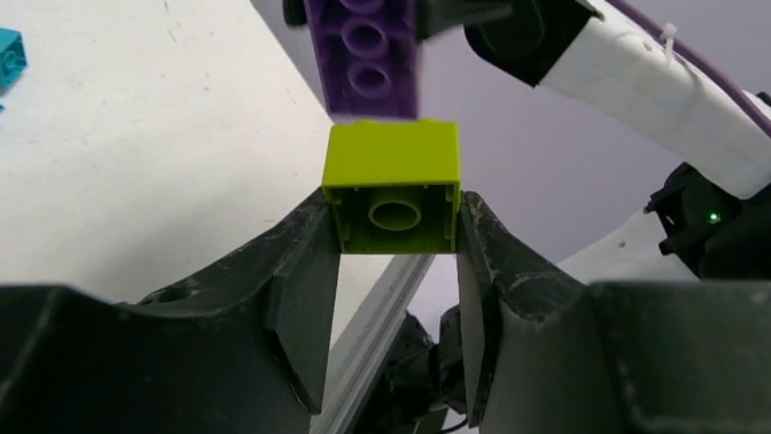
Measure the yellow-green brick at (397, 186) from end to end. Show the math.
Actual size ≈ 3.3 cm
Edges: (323, 186), (459, 186)
Size in the image = 459 - 323 = 136 px
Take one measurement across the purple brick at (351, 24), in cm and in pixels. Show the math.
Actual size ≈ 3.1 cm
Edges: (308, 24), (414, 25)
Size in the image = √((414 - 308)² + (25 - 24)²) = 106 px
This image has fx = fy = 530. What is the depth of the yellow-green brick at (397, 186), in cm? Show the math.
Distance from the camera = focal length · actual size / size in the image = 530 · 3.3 / 136 = 12.9 cm
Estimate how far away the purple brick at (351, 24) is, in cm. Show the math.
Distance from the camera = focal length · actual size / size in the image = 530 · 3.1 / 106 = 15.5 cm
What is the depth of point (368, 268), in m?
0.656
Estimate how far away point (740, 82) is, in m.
0.642
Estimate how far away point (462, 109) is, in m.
0.767
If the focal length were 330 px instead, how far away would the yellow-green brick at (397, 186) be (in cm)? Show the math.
Distance from the camera = focal length · actual size / size in the image = 330 · 3.3 / 136 = 8.0 cm
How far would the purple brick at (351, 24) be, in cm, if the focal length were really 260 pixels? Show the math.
Distance from the camera = focal length · actual size / size in the image = 260 · 3.1 / 106 = 7.6 cm
